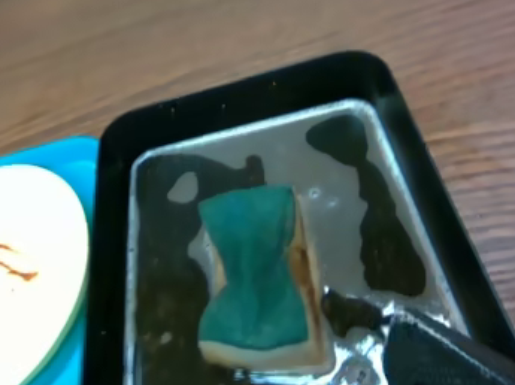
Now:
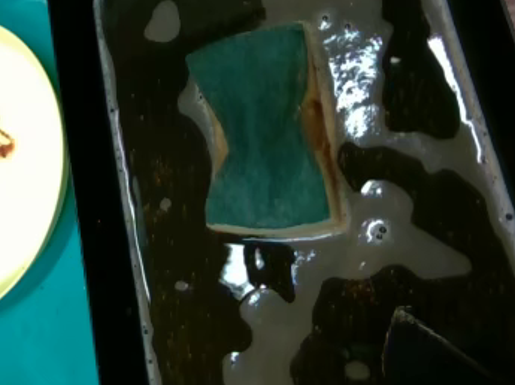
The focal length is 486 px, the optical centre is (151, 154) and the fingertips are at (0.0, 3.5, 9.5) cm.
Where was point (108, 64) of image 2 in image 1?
[134, 215]
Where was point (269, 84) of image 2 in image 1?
[263, 227]
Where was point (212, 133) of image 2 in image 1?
[214, 274]
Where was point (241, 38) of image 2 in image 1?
[243, 192]
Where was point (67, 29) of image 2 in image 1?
[108, 182]
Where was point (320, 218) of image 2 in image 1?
[299, 340]
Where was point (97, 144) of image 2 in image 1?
[114, 273]
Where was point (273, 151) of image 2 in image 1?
[262, 282]
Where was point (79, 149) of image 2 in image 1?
[97, 270]
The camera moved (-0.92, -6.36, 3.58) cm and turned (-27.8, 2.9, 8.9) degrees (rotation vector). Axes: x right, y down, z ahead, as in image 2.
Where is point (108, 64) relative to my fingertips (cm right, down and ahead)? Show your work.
In image 1: (134, 215)
Lens distortion: small
Corrected for the turn = (134, 215) rotated by (27.8, -2.9, -8.9) degrees = (98, -24)
Parallax in y = -24 − 64 = -88 px
Pixels from centre = -24 − 154 = -178 px
Depth = (focal length × move down − pixels from centre × move ahead) ÷ parallax = (486 × (-6.36) − (-178) × 3.58) ÷ (-88) = (-3090.96 − (-637.24)) ÷ (-88) = -2453.72 ÷ (-88) = 27.9 cm
Right of the camera = (x − centre x) × depth ÷ focal length = (108 − 151) × 27.9 ÷ 486 = -2.5 cm
Down from the camera = (y − centre y) × depth ÷ focal length = (64 − 154) × 27.9 ÷ 486 = -5.2 cm
From the fingertips = (right, down, depth) − fingertips = (-2.5, -5.2, 27.9) − (0.0, 3.5, 9.5) = (-2.5, -8.7, 18.4) cm
Between the fingers? no
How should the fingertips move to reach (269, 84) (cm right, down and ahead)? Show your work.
In image 1: (263, 227)
Lens distortion: small
Corrected for the turn = (263, 227) rotated by (27.8, -2.9, -8.9) degrees = (234, -32)
Parallax in y = -32 − 84 = -116 px
Pixels from centre = -32 − 154 = -186 px
Depth = (focal length × move down − pixels from centre × move ahead) ÷ parallax = (486 × (-6.36) − (-186) × 3.58) ÷ (-116) = (-3090.96 − (-665.88)) ÷ (-116) = -2425.08 ÷ (-116) = 20.9 cm
Right of the camera = (x − centre x) × depth ÷ focal length = (269 − 151) × 20.9 ÷ 486 = 5.1 cm
Down from the camera = (y − centre y) × depth ÷ focal length = (84 − 154) × 20.9 ÷ 486 = -3.0 cm
From the fingertips = (right, down, depth) − fingertips = (5.1, -3.0, 20.9) − (0.0, 3.5, 9.5) = (5.1, -6.5, 11.4) cm
Between the fingers? no
